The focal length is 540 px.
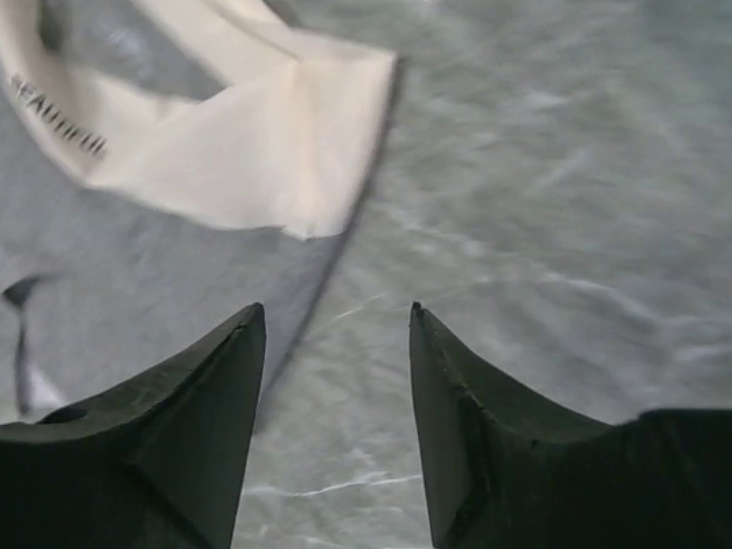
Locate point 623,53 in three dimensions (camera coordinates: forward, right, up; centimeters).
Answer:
(19.7, 9.6, 8.2)

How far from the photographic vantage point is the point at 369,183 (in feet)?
0.77

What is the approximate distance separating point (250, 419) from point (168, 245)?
15.9 cm

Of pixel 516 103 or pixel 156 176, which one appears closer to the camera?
pixel 516 103

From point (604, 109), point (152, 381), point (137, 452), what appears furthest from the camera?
point (604, 109)

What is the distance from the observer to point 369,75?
21.9 centimetres

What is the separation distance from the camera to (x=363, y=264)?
24.6cm

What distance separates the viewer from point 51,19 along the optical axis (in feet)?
0.80

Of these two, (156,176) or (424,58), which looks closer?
(424,58)

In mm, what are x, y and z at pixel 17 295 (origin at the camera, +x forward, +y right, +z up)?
(299, -198, -12)

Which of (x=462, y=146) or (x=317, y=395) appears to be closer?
(x=462, y=146)

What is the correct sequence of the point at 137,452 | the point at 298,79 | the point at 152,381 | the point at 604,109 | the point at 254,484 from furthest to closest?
the point at 254,484, the point at 298,79, the point at 604,109, the point at 152,381, the point at 137,452

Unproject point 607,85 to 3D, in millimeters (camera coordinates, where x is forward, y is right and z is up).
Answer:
(201, 91, 72)

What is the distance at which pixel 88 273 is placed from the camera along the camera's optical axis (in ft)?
0.93

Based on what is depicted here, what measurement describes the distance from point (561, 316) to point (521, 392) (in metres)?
0.15

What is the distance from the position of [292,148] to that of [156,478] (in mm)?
185

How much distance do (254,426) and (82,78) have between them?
19.5cm

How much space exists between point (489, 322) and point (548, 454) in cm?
20.1

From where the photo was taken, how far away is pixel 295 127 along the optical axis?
233mm

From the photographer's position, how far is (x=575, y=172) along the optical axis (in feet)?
0.70

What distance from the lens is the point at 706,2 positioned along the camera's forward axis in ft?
0.61

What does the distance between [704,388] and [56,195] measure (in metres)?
0.32

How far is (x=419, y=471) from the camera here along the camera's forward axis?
0.899 ft
